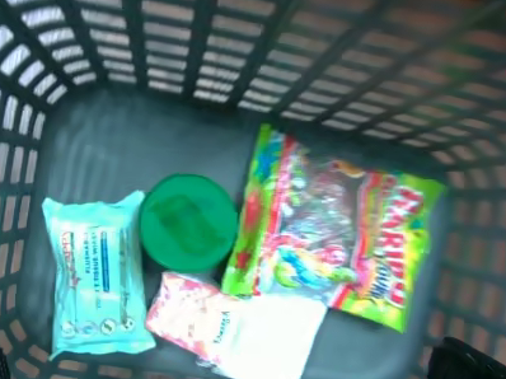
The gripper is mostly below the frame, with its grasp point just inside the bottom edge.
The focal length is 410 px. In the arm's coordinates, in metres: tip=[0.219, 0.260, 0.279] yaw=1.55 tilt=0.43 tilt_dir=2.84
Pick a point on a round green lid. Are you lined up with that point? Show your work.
Round green lid: at (188, 224)
Going straight down, the gripper lands at: (184, 256)
Error right in the image ≈ 0.003 m
Error up in the image ≈ 0.021 m
Image right, in the arm's axes = (cos(yaw), sin(yaw)) = (cos(1.55), sin(1.55)) = (0.021, 1.000)
Image up, in the arm's axes = (-sin(yaw), cos(yaw)) = (-1.000, 0.021)
Move = error right · image right + error up · image up = 0.003 · (0.021, 1.000) + 0.021 · (-1.000, 0.021) = (-0.021, 0.003) m
Target = tip + move = (0.219, 0.260) + (-0.021, 0.003) = (0.198, 0.263) m
Length of the move = √((-0.021)² + 0.003²) = 0.021 m
Lined up (within 0.02 m)? 0.021 ≥ 0.02, so no
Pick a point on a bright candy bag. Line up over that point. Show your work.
Bright candy bag: at (341, 230)
Going straight down, the gripper lands at: (184, 256)
Error right in the image ≈ 0.127 m
Error up in the image ≈ 0.015 m
Image right, in the arm's axes = (cos(yaw), sin(yaw)) = (cos(1.55), sin(1.55)) = (0.021, 1.000)
Image up, in the arm's axes = (-sin(yaw), cos(yaw)) = (-1.000, 0.021)
Move = error right · image right + error up · image up = 0.127 · (0.021, 1.000) + 0.015 · (-1.000, 0.021) = (-0.012, 0.127) m
Target = tip + move = (0.219, 0.260) + (-0.012, 0.127) = (0.207, 0.387) m
Length of the move = √((-0.012)² + 0.127²) = 0.128 m
Already lined up (within 0.02 m)? 0.128 ≥ 0.02, so no
